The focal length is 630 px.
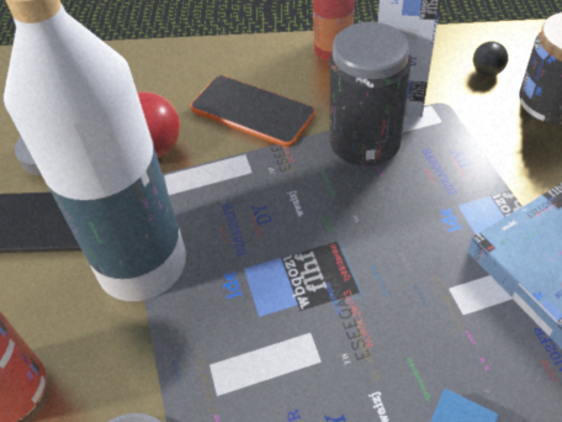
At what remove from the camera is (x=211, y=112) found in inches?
29.23

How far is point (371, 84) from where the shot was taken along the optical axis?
1.933ft

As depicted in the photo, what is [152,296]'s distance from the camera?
0.605 meters

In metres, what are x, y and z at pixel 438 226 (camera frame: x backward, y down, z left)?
(-0.635, 0.015, -0.160)

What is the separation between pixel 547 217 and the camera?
602 millimetres

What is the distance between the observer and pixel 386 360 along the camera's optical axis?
0.553 metres

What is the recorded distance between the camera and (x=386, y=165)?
68.7 centimetres

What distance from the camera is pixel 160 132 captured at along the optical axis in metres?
0.669

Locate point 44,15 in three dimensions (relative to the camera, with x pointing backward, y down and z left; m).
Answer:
(-0.386, -0.121, 0.146)

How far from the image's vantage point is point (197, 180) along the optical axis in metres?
0.690

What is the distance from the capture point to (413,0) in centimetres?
60.6
